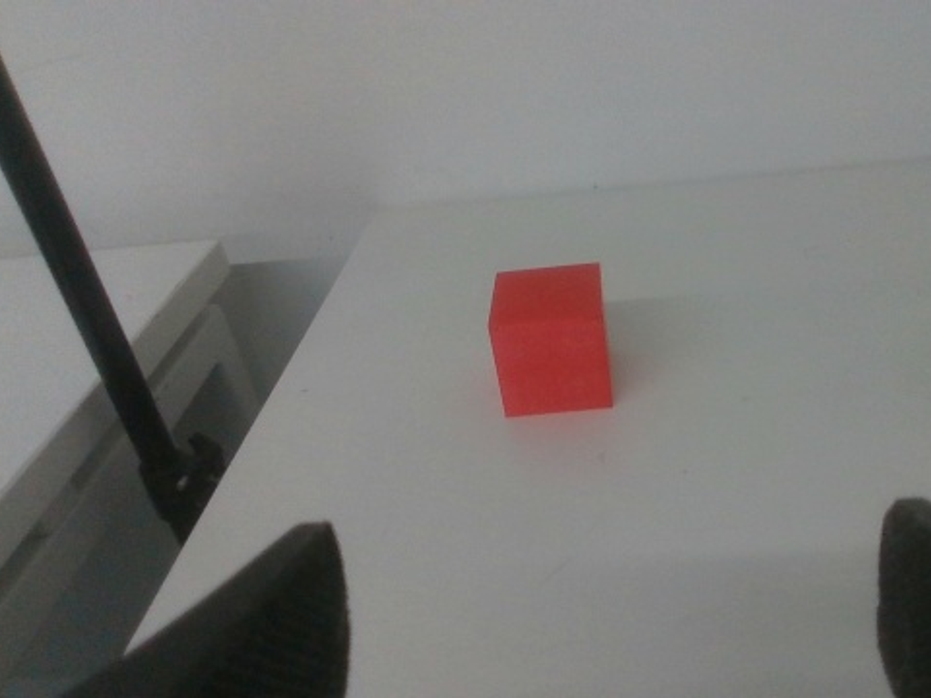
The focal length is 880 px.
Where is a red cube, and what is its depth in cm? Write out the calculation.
Location: (555, 338)
Edge pixels: (541, 267), (556, 412)
Span in pixels = √((556 - 541)² + (412 - 267)²) = 146 px
Physical span ≈ 7.1 cm
Depth = focal length × physical span / span in pixels = 880 × 7.1 / 146 = 42.8 cm
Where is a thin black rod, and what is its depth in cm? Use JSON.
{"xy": [78, 291], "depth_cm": 42.5}
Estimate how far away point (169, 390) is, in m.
0.537
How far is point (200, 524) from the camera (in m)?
0.376
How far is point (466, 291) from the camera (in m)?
0.533
